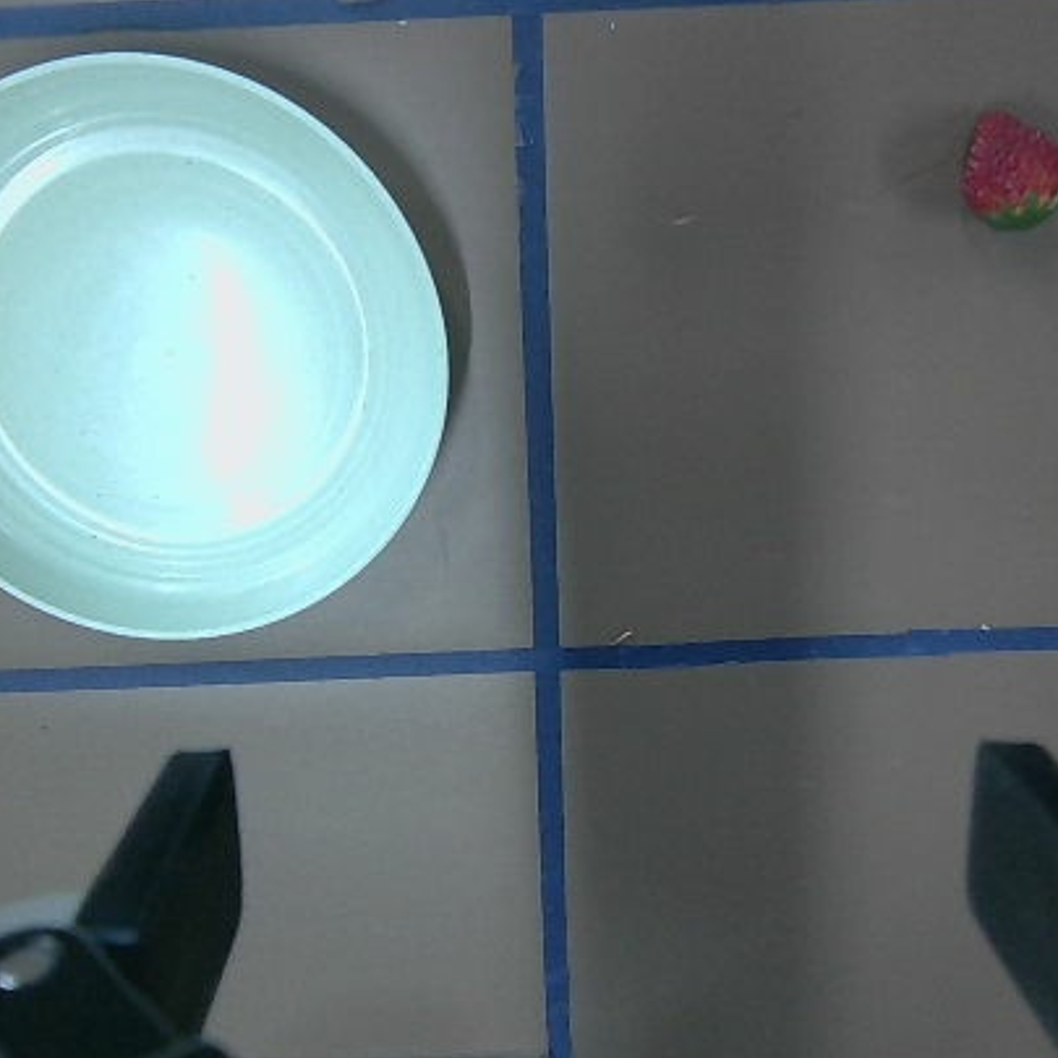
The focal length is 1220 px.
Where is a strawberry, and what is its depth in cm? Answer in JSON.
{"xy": [1012, 165], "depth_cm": 38.8}
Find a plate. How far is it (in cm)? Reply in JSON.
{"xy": [147, 340], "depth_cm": 42.5}
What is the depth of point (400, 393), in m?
0.42
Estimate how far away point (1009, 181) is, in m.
0.39
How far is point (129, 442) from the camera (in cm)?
43.6
